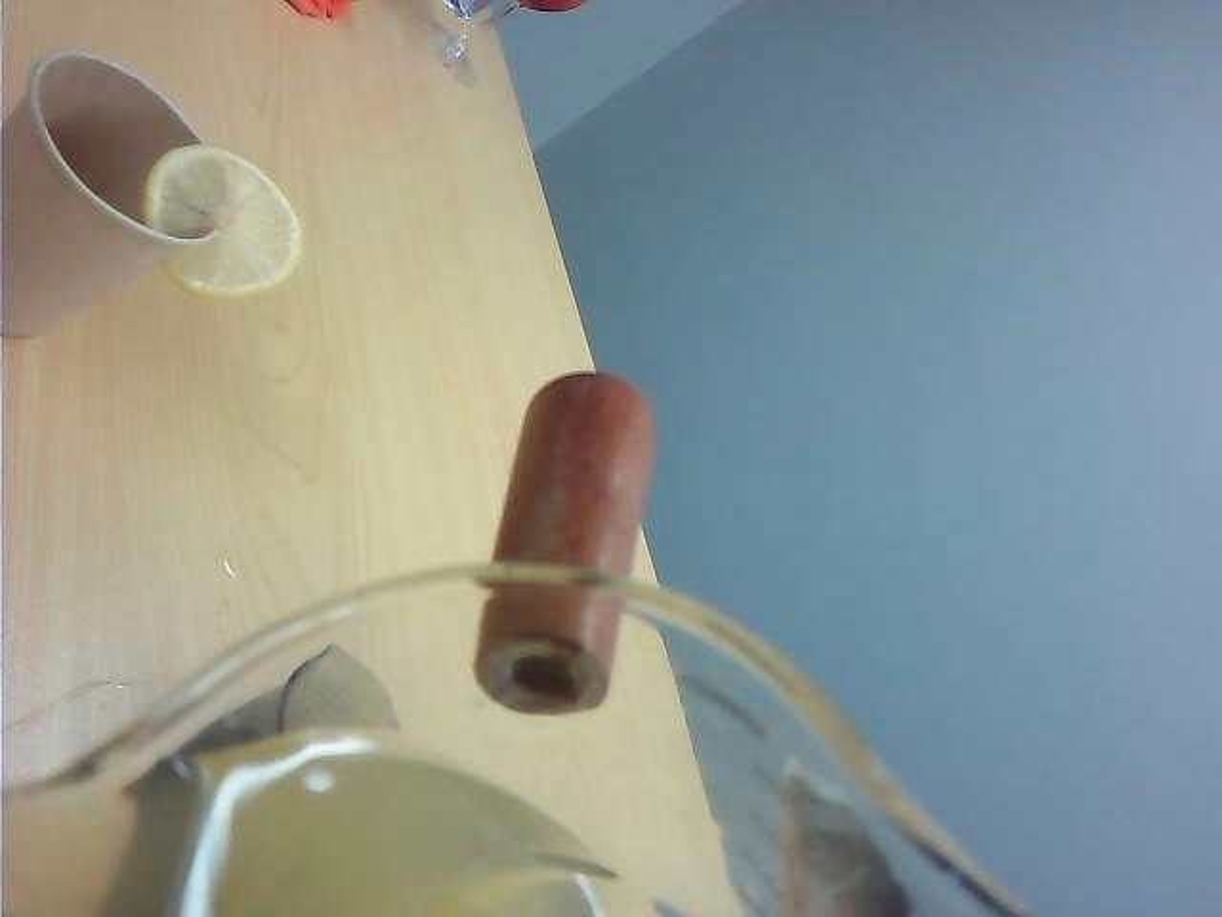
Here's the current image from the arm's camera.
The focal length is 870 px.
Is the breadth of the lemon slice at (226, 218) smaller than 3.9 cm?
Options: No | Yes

No

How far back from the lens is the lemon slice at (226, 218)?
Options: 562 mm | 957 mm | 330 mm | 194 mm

330 mm

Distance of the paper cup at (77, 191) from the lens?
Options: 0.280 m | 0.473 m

0.280 m

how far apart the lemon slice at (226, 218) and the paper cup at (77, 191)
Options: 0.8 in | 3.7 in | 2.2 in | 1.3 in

2.2 in

